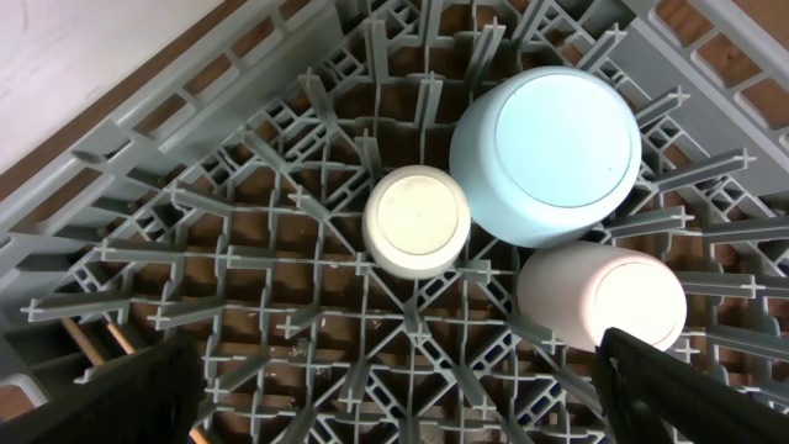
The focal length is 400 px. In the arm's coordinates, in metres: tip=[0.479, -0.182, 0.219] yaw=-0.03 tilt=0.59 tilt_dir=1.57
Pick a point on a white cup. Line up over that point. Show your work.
White cup: at (596, 287)
Where the gripper would land: (398, 311)
Gap right in the picture: about 0.110 m
Gap up in the picture: about 0.018 m
Picture right, in the arm's axes = (cos(yaw), sin(yaw)) = (cos(-0.03), sin(-0.03)) = (1.000, -0.030)
Picture up, in the arm's axes = (-sin(yaw), cos(yaw)) = (0.030, 1.000)
Move = gap right * picture right + gap up * picture up = 0.110 * (1.000, -0.030) + 0.018 * (0.030, 1.000) = (0.111, 0.015) m
Target = tip + move = (0.479, -0.182) + (0.111, 0.015) = (0.590, -0.167) m
Length of the move = sqrt(0.111^2 + 0.015^2) = 0.112 m
Lined up before moving (within 0.02 m)? 0.112 >= 0.02, so no
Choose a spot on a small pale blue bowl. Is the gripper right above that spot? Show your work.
Small pale blue bowl: at (546, 137)
Where the gripper would land: (398, 311)
Gap right in the picture: about 0.087 m
Gap up in the picture: about 0.105 m
Picture right, in the arm's axes = (cos(yaw), sin(yaw)) = (cos(-0.03), sin(-0.03)) = (1.000, -0.030)
Picture up, in the arm's axes = (-sin(yaw), cos(yaw)) = (0.030, 1.000)
Move = gap right * picture right + gap up * picture up = 0.087 * (1.000, -0.030) + 0.105 * (0.030, 1.000) = (0.090, 0.102) m
Target = tip + move = (0.479, -0.182) + (0.090, 0.102) = (0.569, -0.080) m
Length of the move = sqrt(0.090^2 + 0.102^2) = 0.136 m
Lined up (within 0.02 m)? 0.136 >= 0.02, so no
